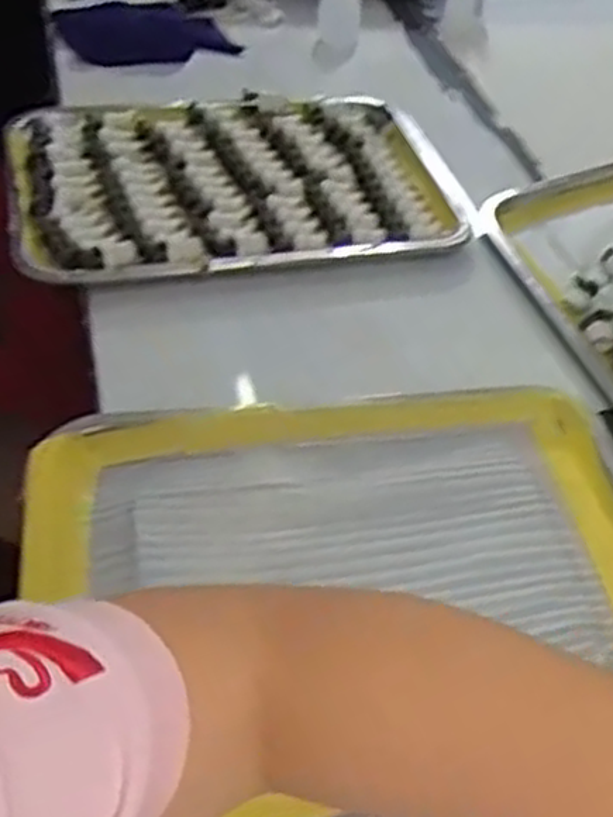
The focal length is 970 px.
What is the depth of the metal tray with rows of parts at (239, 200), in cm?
80.5
